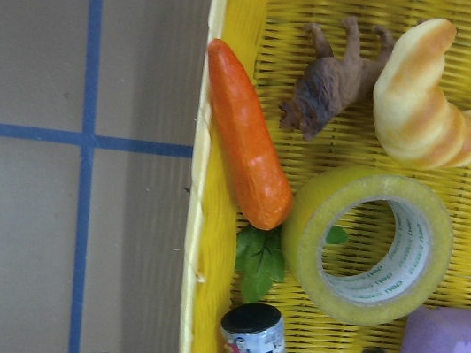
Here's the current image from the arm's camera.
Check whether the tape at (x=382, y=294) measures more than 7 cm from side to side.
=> yes
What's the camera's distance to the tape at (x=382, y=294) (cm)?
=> About 30.2 cm.
